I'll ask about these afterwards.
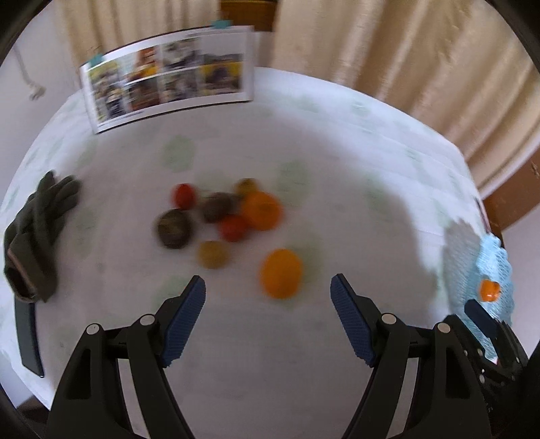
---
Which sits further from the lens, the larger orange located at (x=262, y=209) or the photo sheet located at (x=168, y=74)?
the photo sheet
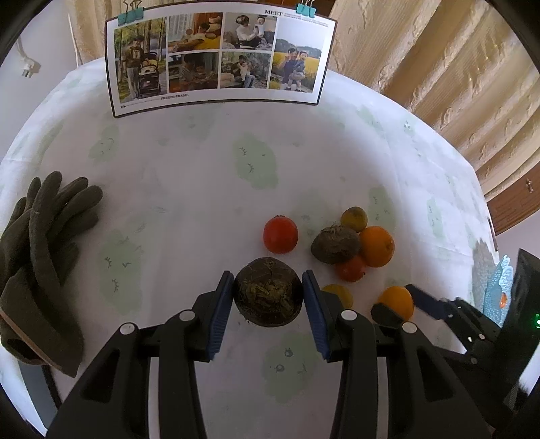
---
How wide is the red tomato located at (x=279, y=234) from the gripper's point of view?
2.8 centimeters
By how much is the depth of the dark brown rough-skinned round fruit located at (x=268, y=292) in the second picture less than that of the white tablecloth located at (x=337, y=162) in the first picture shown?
16.8 centimeters
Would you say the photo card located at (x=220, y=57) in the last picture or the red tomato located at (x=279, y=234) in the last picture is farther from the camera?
the photo card
